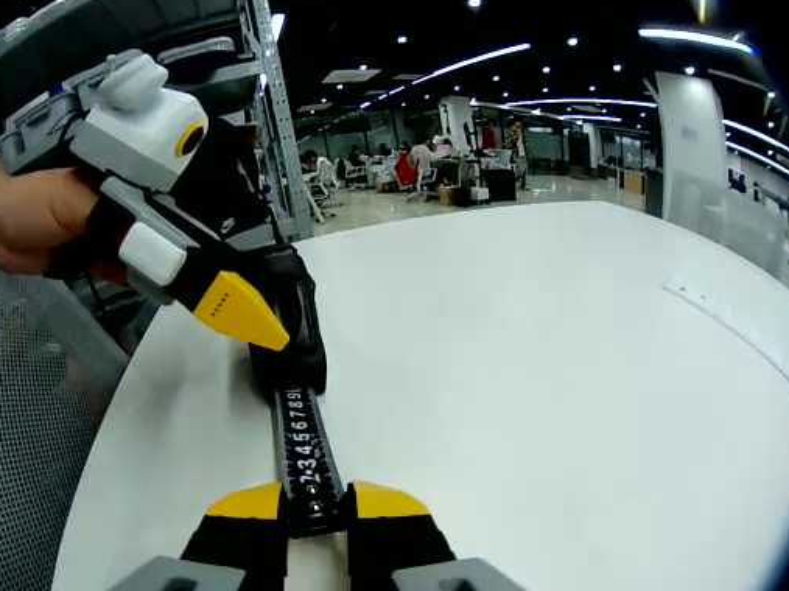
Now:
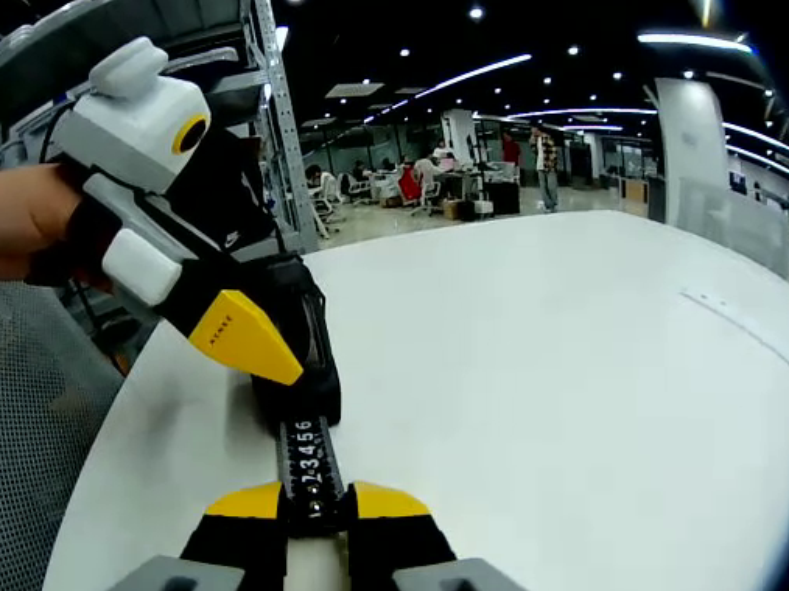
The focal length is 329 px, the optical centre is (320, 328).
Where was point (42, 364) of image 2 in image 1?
[53, 349]
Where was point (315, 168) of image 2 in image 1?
[310, 153]
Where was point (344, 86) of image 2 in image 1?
[341, 72]
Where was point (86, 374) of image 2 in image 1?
[93, 356]
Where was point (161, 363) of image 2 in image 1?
[165, 342]
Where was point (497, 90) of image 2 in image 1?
[495, 78]
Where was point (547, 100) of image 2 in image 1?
[545, 89]
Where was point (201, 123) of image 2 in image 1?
[200, 129]
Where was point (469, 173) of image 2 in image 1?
[465, 159]
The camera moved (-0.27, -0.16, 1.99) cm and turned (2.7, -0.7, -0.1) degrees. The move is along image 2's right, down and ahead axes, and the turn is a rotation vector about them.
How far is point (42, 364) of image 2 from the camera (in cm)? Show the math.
Same point in image 1: (53, 349)
Lens distortion: too large to triangulate
Estimated depth ≈ 18.6 cm
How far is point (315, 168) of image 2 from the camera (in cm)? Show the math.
Same point in image 1: (310, 153)
Lens distortion: too large to triangulate
Estimated depth ≈ 536.1 cm
